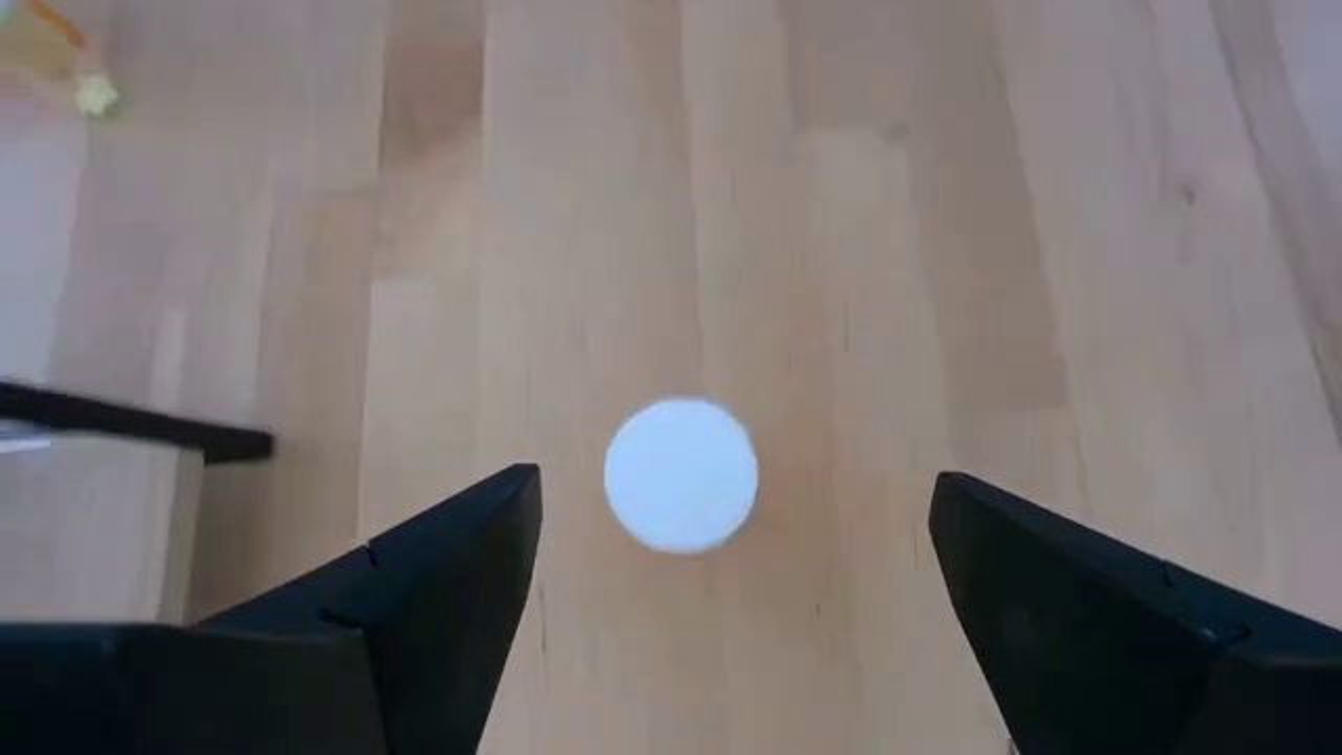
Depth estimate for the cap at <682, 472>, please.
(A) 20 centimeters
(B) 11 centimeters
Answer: (A) 20 centimeters
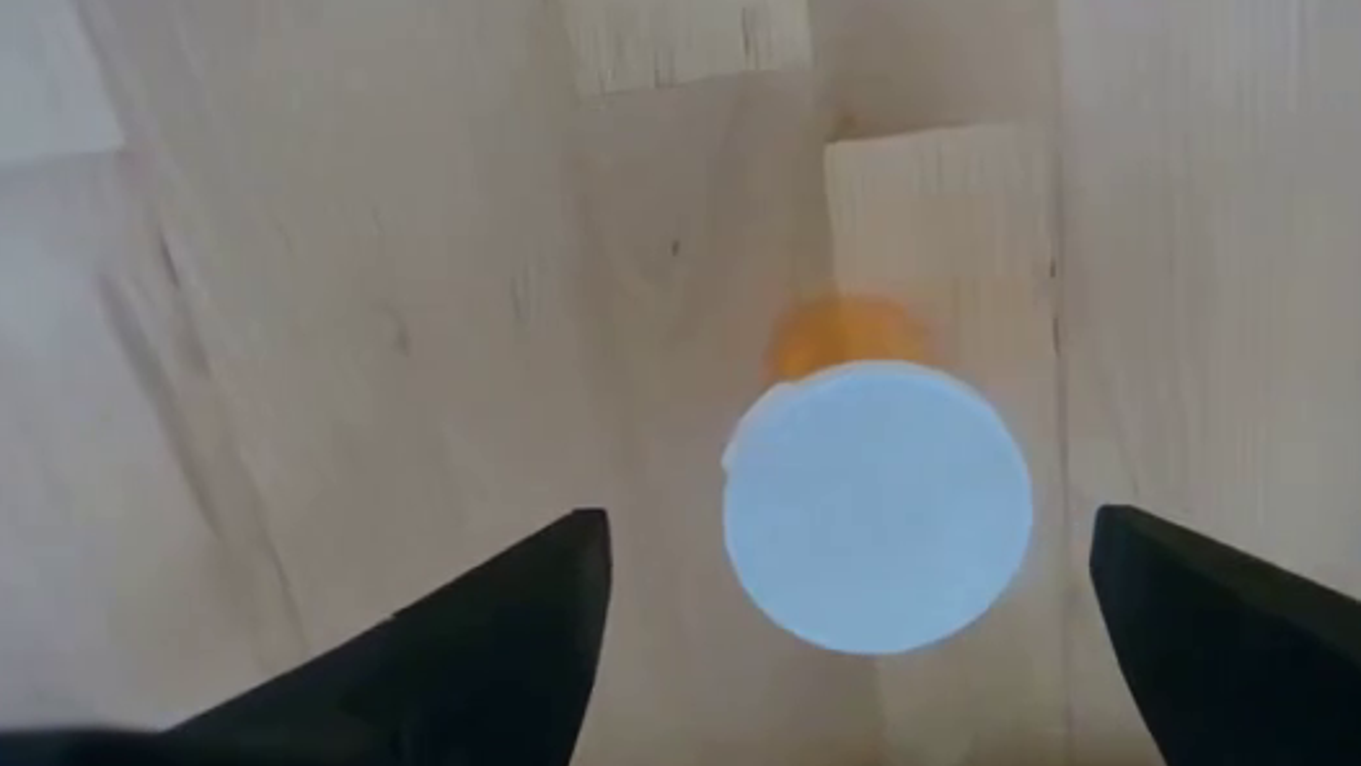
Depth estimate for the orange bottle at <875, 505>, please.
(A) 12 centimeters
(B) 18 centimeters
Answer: (A) 12 centimeters
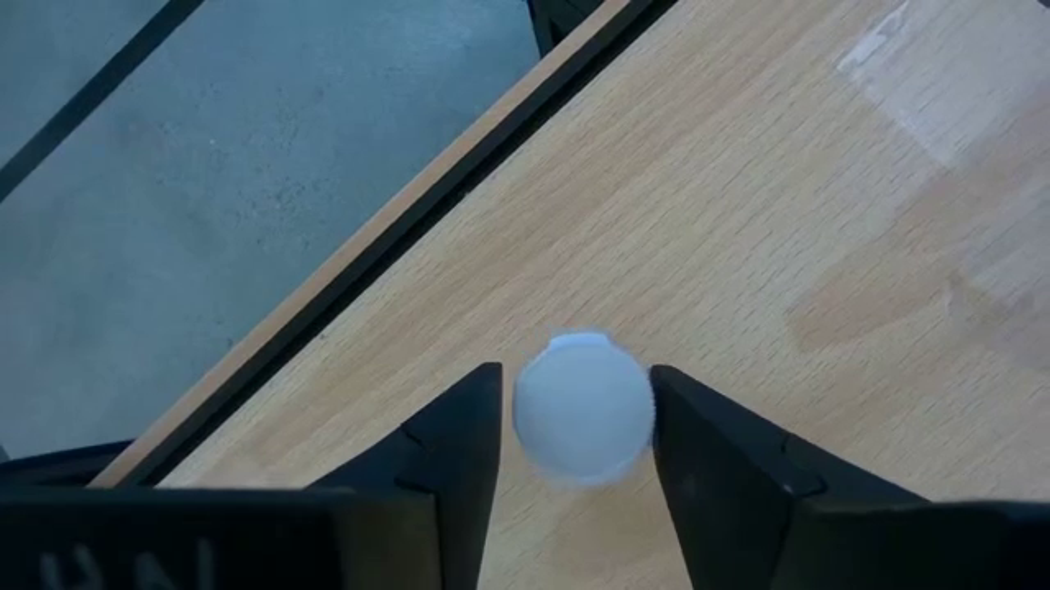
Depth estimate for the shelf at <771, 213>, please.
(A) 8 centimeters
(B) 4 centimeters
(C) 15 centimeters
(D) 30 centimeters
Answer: (C) 15 centimeters
